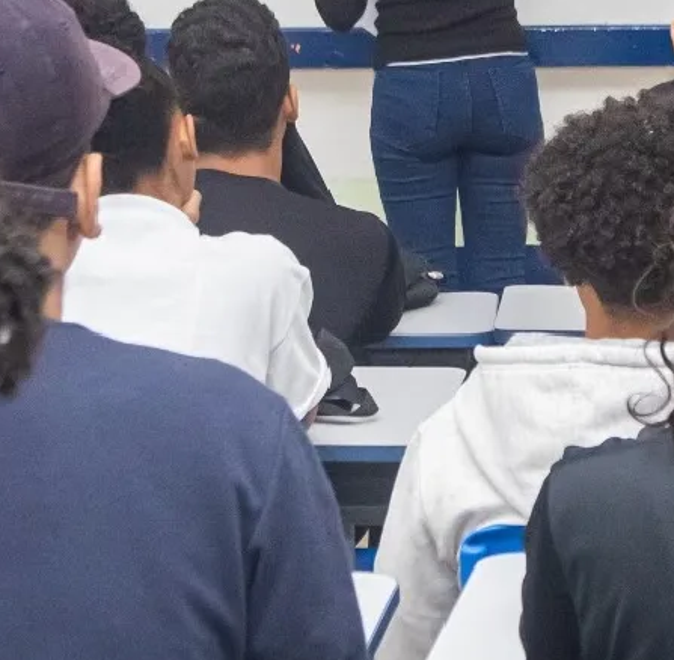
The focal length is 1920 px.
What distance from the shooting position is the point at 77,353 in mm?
1333

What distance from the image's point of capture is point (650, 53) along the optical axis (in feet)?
14.5

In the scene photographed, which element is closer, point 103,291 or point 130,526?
point 130,526

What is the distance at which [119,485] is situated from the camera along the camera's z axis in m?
1.29

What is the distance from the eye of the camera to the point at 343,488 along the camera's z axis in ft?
8.28

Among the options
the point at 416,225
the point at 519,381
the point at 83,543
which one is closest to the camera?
the point at 83,543

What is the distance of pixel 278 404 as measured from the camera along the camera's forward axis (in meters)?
1.40

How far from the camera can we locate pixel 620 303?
209 cm

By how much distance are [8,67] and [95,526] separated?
1.48ft

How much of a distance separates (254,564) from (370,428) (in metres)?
1.09

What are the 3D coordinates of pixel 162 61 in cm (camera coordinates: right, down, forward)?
(-39, -61, 441)

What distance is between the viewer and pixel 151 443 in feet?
4.30

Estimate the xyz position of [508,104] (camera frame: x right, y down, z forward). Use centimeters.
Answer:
(37, -49, 417)

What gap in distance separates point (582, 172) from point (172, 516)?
914 millimetres

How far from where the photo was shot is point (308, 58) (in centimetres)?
453

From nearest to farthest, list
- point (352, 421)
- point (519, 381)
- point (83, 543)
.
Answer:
point (83, 543)
point (519, 381)
point (352, 421)

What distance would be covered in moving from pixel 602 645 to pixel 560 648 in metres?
0.06

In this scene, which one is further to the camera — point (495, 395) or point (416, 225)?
point (416, 225)

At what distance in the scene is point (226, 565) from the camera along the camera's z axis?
4.39 feet

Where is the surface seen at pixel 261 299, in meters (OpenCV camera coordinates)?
(-0.09, -0.03, 2.20)

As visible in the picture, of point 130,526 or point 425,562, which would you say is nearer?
point 130,526

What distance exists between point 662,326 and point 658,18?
2.48 m

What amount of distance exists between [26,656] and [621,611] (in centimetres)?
42
